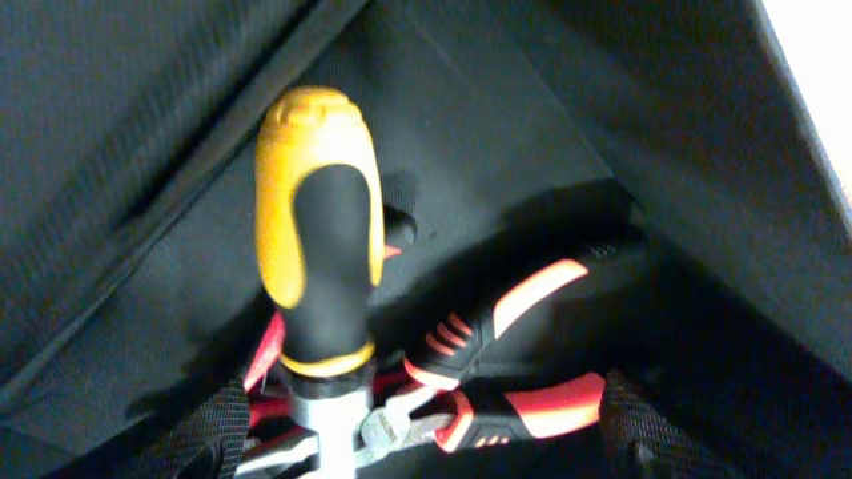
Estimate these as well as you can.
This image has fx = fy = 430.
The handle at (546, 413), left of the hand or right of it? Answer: right
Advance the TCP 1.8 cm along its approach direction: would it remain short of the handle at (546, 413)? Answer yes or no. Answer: Yes.
